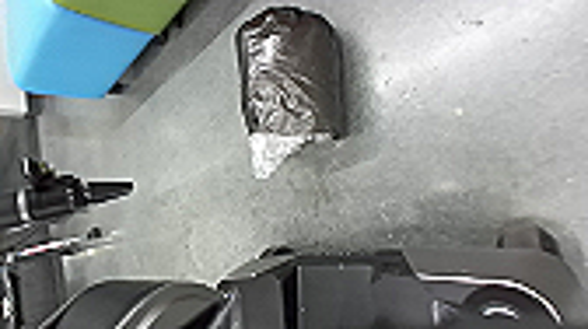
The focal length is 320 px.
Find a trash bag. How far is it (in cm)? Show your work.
Position in the image: (288, 47)
Edges: (241, 95), (342, 85)
Size in pixels = √((342 - 241)² + (95 - 85)²) = 101 px
Actual size ≈ 23.6 cm
Depth = focal length · actual size / size in pixels = 320 · 23.6 / 101 = 74.8 cm
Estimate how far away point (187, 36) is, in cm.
126.8
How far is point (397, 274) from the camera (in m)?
0.48
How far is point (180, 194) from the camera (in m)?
1.32
